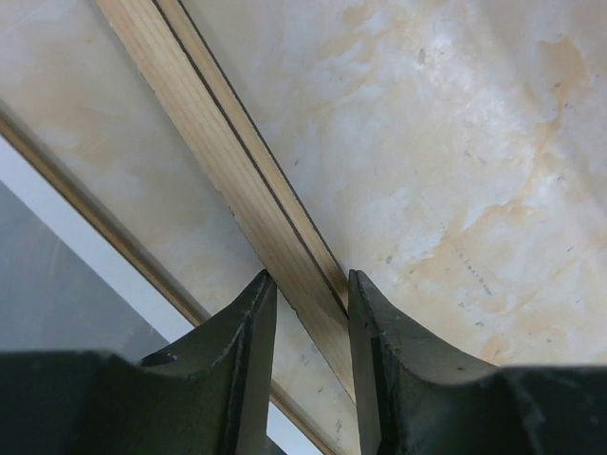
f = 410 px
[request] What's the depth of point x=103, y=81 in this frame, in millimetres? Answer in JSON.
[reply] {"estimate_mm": 141}
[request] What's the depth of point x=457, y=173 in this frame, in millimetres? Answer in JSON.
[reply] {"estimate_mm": 149}
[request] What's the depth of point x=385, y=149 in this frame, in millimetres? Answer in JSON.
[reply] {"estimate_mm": 147}
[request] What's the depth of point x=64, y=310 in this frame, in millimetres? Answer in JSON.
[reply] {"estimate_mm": 157}
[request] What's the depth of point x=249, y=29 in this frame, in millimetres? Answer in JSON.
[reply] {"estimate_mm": 138}
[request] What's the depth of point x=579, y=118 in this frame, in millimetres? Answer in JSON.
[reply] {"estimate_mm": 145}
